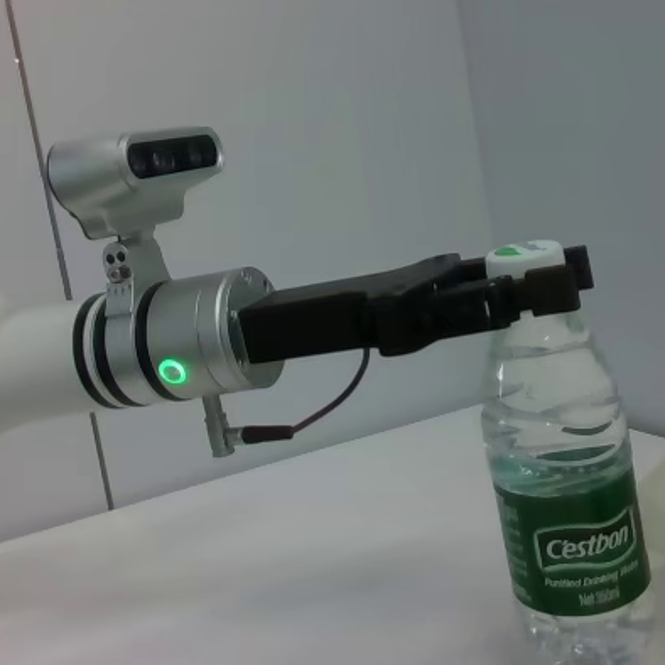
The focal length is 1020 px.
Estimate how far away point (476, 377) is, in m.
0.97
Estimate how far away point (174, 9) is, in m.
0.84
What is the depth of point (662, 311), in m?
0.77
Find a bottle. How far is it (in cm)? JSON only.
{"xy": [556, 432], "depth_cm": 42.8}
